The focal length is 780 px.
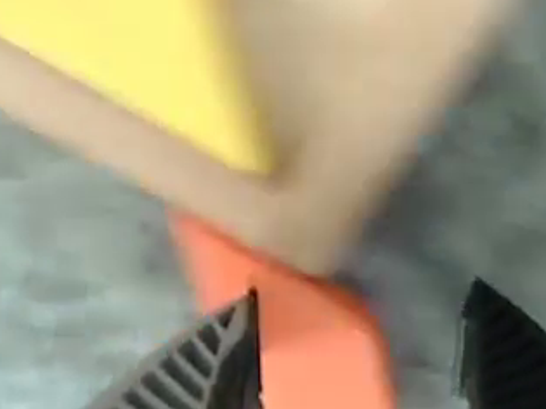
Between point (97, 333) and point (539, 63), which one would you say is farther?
point (97, 333)

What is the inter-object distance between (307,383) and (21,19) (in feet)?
0.227

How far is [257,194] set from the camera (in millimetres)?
114

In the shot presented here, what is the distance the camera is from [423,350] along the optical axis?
12.4 centimetres

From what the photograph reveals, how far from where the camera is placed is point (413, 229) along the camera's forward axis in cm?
11.6

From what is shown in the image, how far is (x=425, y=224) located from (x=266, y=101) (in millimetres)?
30

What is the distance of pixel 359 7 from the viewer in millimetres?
103

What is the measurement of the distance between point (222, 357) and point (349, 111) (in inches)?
1.50

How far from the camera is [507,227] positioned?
114 mm

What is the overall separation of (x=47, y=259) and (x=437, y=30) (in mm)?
66

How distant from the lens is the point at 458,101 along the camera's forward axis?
108mm

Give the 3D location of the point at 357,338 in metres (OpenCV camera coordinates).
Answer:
(0.013, 0.021, 0.122)

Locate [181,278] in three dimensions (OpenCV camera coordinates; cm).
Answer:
(-1.4, 1.1, 12.1)

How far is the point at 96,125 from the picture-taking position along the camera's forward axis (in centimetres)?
11.1

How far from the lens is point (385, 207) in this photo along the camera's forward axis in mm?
116

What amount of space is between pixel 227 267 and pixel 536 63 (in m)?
0.054

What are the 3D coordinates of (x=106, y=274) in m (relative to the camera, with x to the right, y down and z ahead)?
(-0.025, 0.011, 0.121)

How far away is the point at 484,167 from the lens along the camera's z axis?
11.1 centimetres

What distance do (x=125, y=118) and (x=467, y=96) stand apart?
0.048 m

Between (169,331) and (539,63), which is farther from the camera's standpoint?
(169,331)
